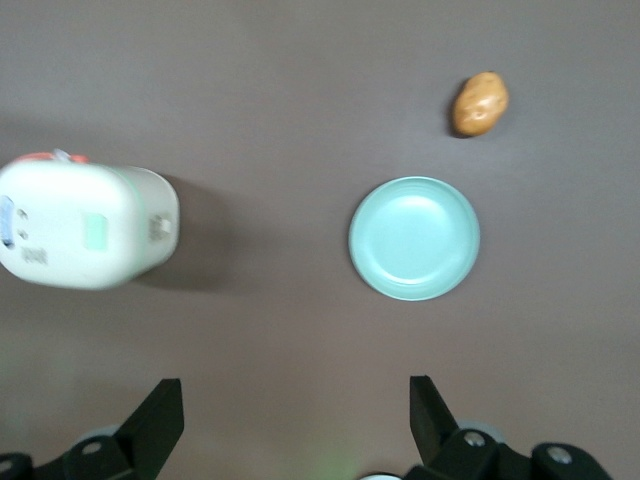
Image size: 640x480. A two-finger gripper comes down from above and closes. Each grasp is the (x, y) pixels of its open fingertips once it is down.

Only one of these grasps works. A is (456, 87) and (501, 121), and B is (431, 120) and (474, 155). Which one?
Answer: A

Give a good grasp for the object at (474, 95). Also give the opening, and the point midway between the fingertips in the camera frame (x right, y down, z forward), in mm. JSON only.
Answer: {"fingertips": [[453, 91], [502, 120]], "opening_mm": 83, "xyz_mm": [222, -194, 553]}

